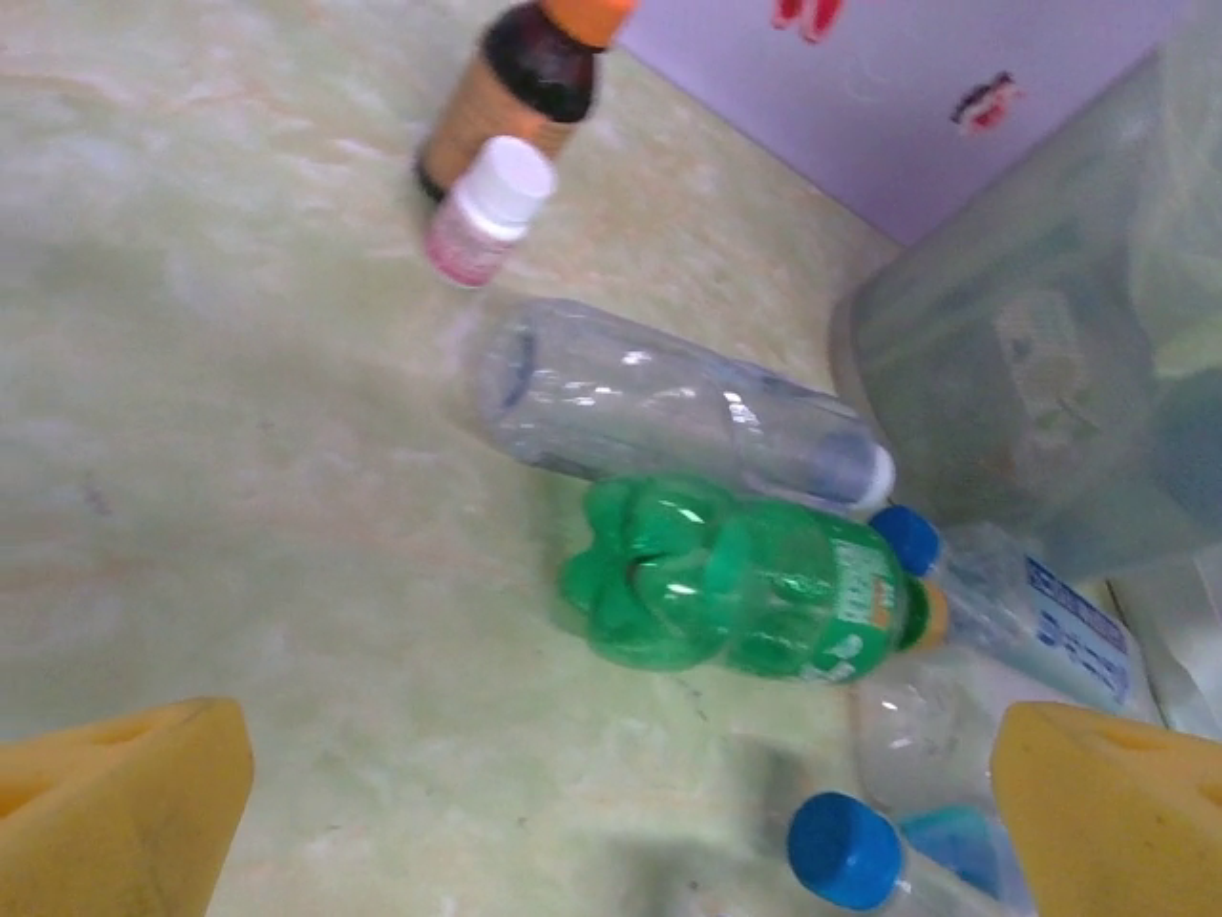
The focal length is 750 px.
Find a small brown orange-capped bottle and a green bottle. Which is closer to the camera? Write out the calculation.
Small brown orange-capped bottle: at (527, 85), depth ~ 24.2 cm
Green bottle: at (694, 574), depth ~ 20.7 cm
Comparison: 20.7 < 24.2
Answer: green bottle
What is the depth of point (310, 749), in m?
0.181
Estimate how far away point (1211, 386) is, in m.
0.284
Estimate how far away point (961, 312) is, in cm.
36.4
